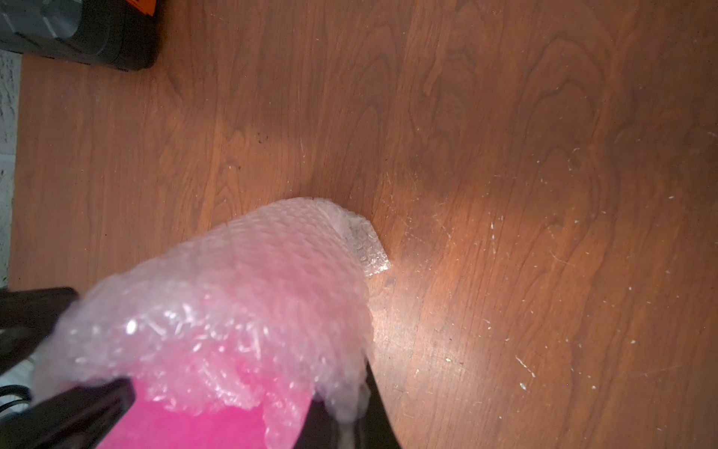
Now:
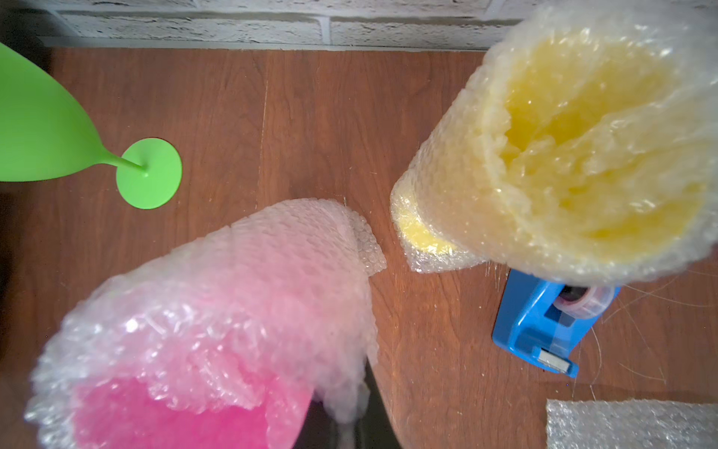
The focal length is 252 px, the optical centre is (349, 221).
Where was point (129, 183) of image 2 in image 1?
out of view
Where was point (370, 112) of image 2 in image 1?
out of view
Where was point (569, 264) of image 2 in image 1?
moved
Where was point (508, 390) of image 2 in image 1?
out of view
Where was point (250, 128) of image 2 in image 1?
out of view
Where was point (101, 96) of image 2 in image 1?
out of view
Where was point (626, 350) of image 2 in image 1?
out of view
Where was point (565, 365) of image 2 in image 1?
out of view
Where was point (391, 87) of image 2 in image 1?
out of view
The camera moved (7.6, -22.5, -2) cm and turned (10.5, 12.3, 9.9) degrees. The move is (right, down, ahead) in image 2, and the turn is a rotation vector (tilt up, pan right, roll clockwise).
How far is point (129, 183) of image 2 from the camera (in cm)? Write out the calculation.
Same point in image 1: out of view, so can't triangulate
Estimated depth ≈ 27.5 cm
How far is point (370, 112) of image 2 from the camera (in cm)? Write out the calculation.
Same point in image 1: out of view, so can't triangulate
Estimated depth ≈ 27.8 cm
